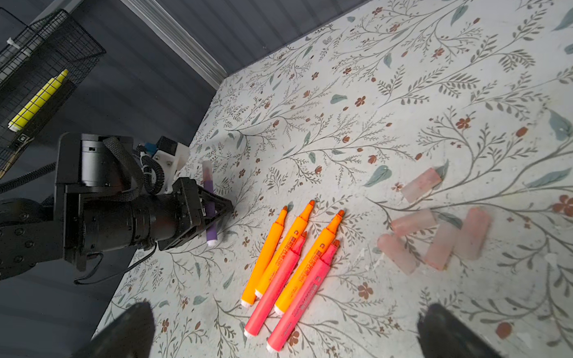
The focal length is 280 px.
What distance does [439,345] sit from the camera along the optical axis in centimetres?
8.7

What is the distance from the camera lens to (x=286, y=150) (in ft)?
1.47

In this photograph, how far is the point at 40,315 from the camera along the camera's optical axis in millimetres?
546

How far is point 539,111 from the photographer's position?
23.2cm

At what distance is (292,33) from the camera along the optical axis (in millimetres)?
653

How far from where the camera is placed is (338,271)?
28.7 centimetres

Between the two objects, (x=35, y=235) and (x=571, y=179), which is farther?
(x=35, y=235)

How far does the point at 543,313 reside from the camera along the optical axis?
0.18 meters

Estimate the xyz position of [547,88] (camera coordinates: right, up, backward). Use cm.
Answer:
(23.0, 7.5, -23.6)

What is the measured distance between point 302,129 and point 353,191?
0.16 meters

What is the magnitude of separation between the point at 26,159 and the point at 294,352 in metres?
0.61

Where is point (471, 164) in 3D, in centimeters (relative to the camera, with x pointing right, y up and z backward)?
(16.9, 1.3, -24.9)

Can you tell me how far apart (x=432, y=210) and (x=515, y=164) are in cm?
7.4

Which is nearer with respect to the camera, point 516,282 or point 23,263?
point 516,282

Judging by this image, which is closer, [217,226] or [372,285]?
[372,285]

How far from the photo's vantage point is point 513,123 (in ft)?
0.79

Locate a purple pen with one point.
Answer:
(208, 185)

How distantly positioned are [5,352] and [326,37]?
2.643 ft
